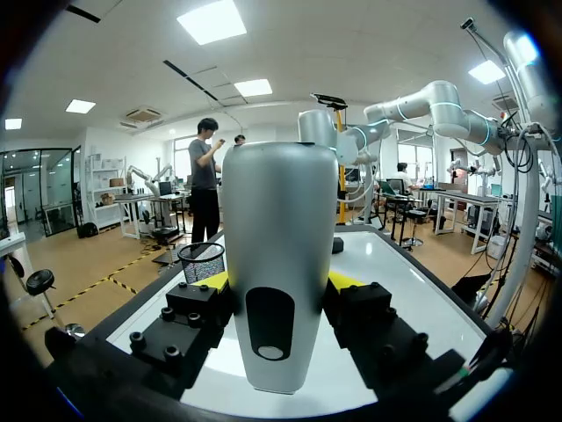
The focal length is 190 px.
How far apart, point to point, are point (256, 80) and the probe at (281, 228)?
(a) 1.85 meters (b) 0.57 meters (c) 3.32 meters (d) 1.03 meters
c

Which is farther away in this picture, point (256, 80) or point (229, 229)?
(a) point (256, 80) (b) point (229, 229)
a

Could you work out the distance between point (234, 98) and point (251, 117)?
(a) 0.56 meters (b) 4.59 meters (c) 2.27 meters (d) 1.12 meters
d

Who's farther from the camera here, point (234, 98) or the probe at (281, 228)?
(a) point (234, 98) (b) the probe at (281, 228)
a

